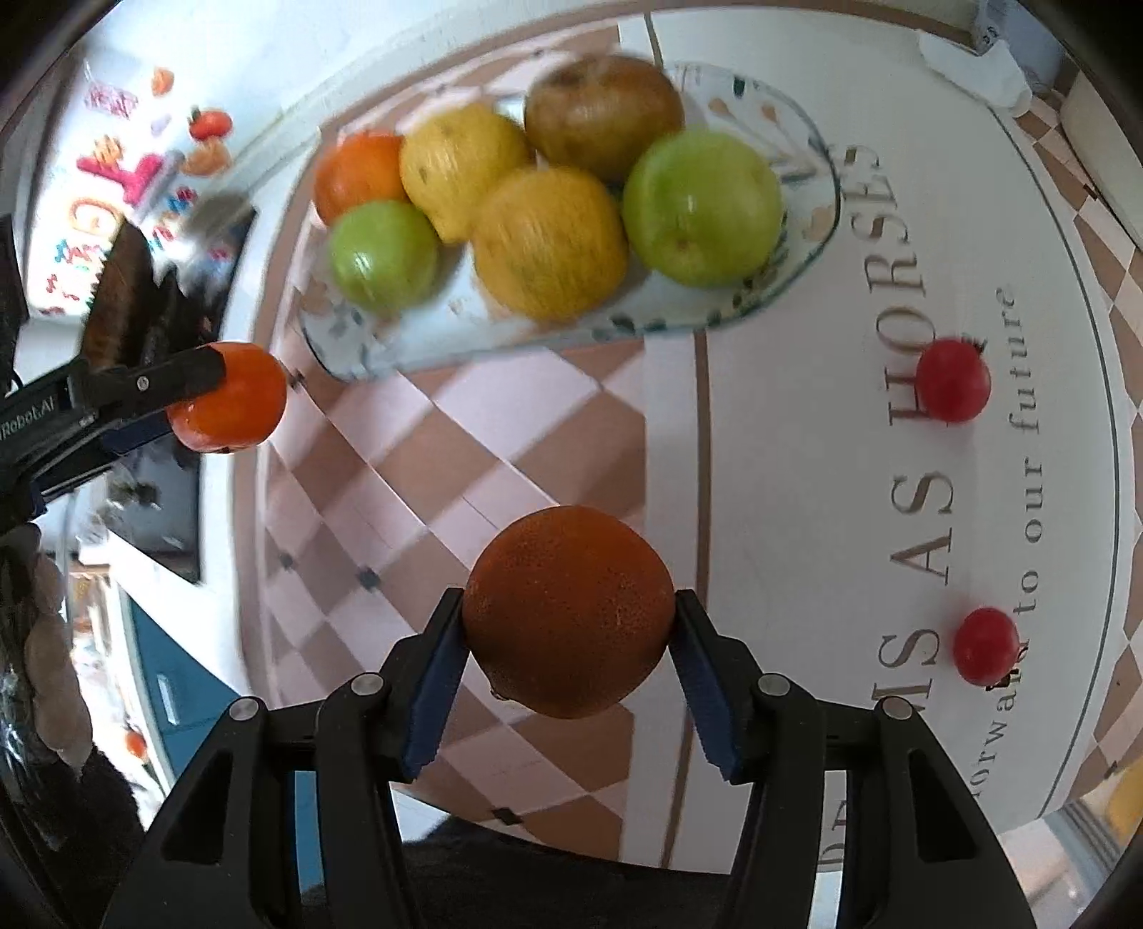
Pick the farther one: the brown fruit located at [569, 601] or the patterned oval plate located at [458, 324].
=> patterned oval plate
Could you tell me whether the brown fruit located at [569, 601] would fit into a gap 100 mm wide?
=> Yep
